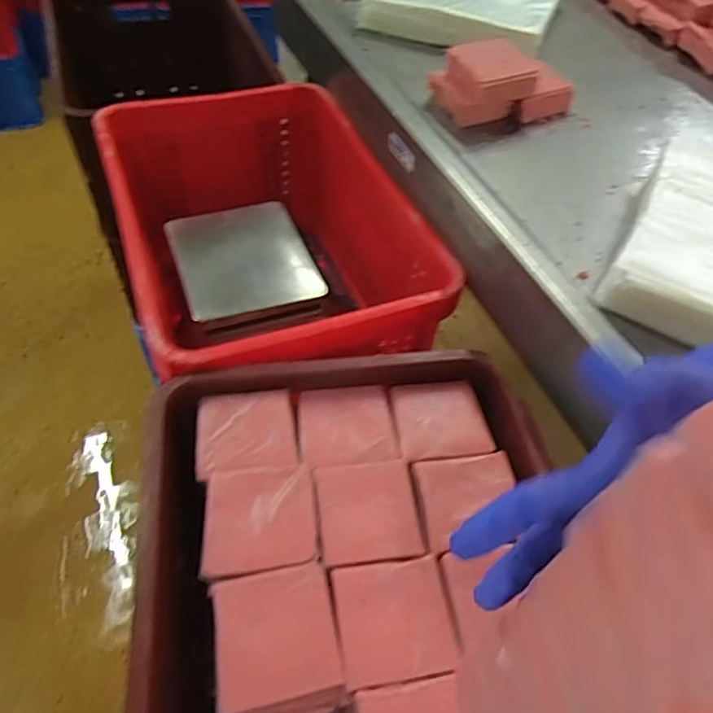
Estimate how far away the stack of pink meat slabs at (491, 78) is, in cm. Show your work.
Opposite edges: (430, 90), (569, 82)
Real span ≈ 18.8 cm
Span in the image = sqrt((569 - 430)^2 + (90 - 82)^2) = 139 px
Focal length ≈ 550 px
Depth = focal length * real span / span in the image = 550 * 18.8 / 139 = 74.4 cm
